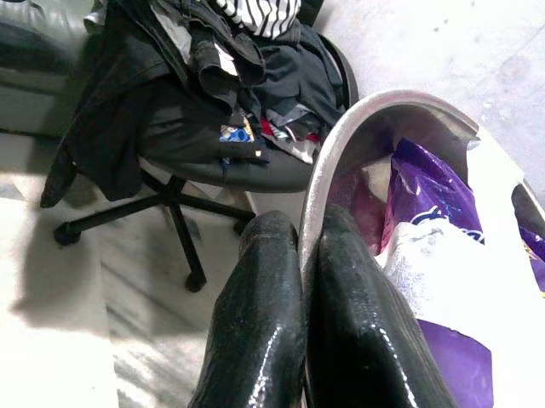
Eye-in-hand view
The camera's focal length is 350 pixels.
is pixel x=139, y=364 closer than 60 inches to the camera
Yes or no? yes
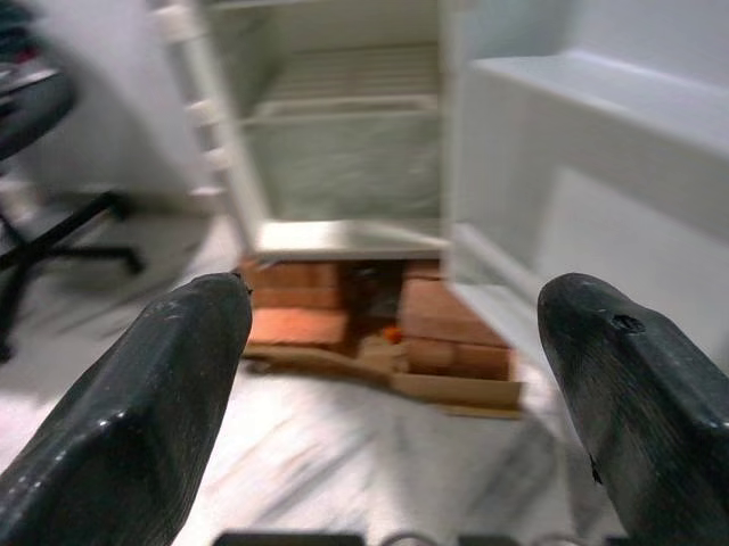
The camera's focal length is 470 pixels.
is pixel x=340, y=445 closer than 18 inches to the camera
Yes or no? no
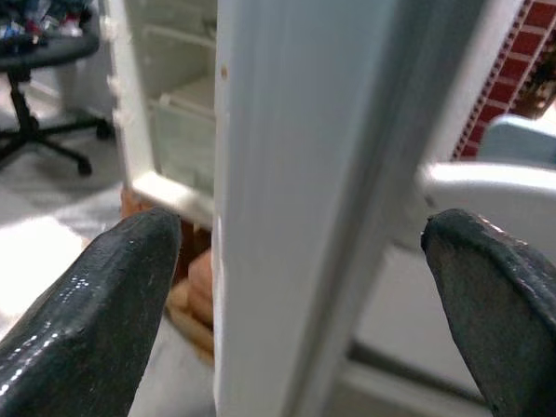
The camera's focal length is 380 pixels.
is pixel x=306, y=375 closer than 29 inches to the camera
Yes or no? yes
